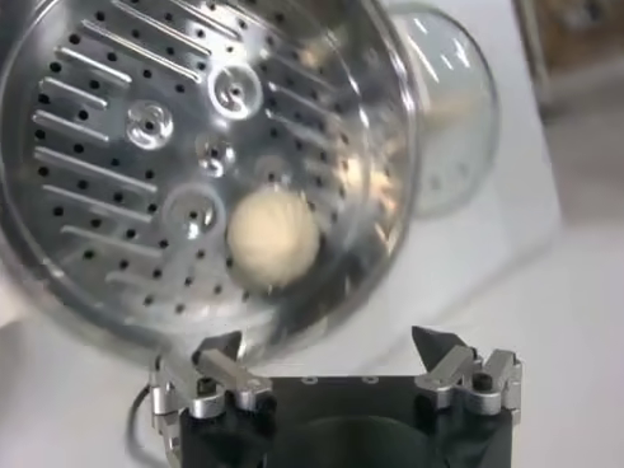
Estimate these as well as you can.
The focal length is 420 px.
What's the depth of the spot at pixel x=347, y=54 in this frame? Answer: 355 mm.
What depth would a depth sensor at the camera report for the spot at pixel x=399, y=324? Answer: 607 mm.
Need to know the nearer one: the spot at pixel x=191, y=33 or the spot at pixel x=407, y=349. Answer: The spot at pixel x=191, y=33.
What is the distance between the camera and the spot at pixel x=80, y=216? Answer: 295 mm.
